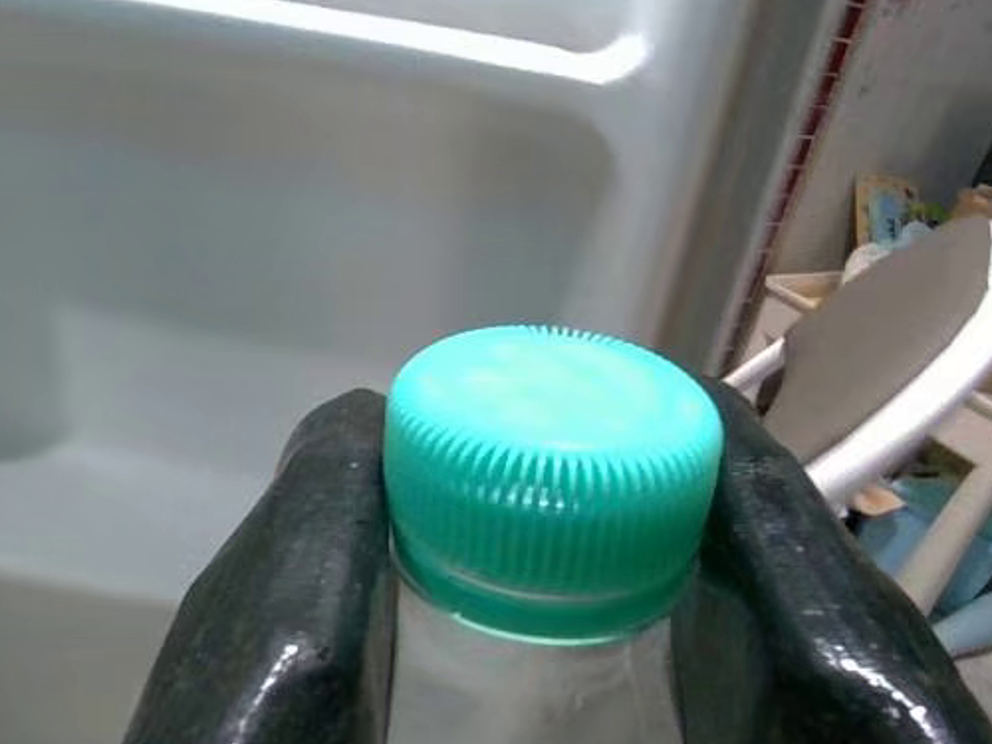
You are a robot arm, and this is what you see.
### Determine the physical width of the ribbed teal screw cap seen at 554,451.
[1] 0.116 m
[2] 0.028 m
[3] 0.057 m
2

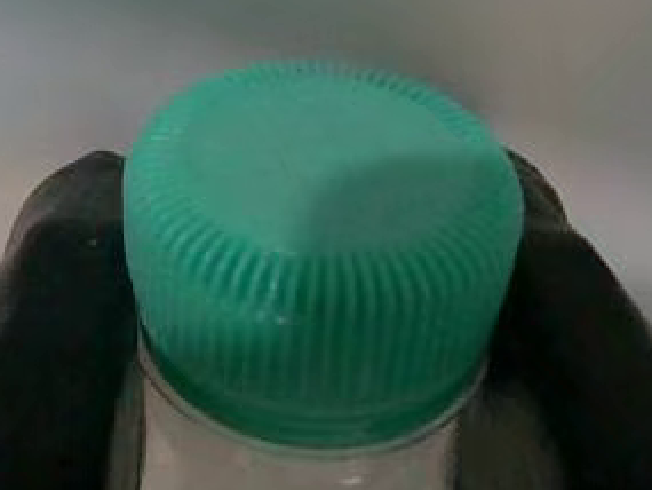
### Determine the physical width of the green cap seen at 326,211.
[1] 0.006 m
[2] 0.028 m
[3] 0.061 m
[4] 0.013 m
2

